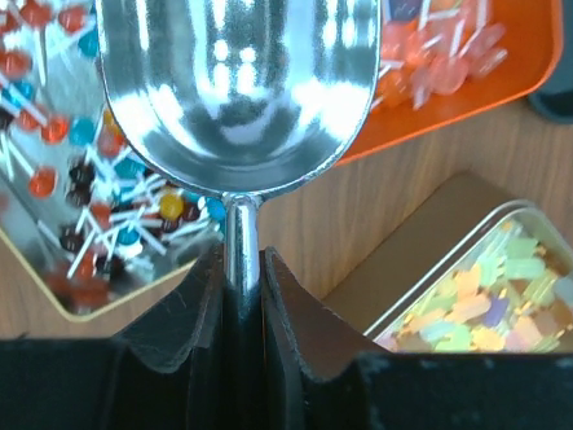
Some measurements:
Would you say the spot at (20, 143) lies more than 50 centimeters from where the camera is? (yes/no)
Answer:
no
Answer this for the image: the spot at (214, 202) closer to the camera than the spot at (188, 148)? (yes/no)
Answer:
no
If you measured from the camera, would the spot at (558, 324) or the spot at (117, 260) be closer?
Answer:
the spot at (117, 260)
